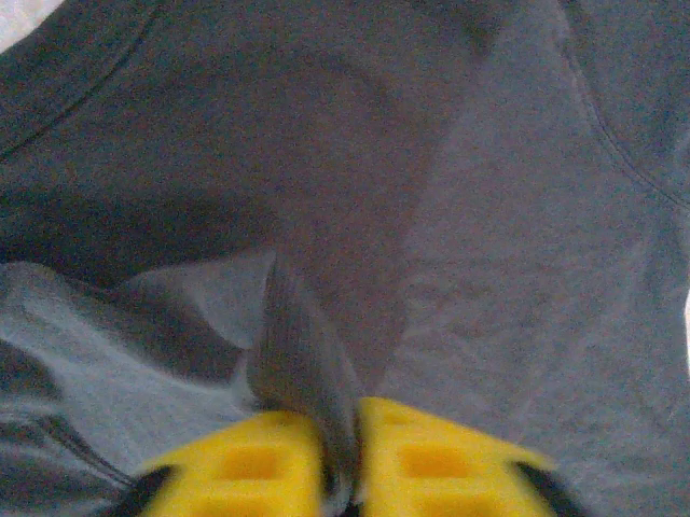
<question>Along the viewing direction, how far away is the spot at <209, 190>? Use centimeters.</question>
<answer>17.6 centimeters</answer>
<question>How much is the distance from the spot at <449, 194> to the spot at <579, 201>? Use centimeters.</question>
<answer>8.8 centimeters</answer>
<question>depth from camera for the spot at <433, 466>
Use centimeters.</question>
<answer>7.3 centimeters</answer>
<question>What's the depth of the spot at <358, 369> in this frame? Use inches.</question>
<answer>9.0 inches</answer>
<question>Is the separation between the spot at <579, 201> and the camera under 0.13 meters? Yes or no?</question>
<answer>no</answer>
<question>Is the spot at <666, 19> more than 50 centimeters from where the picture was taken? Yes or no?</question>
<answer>no</answer>
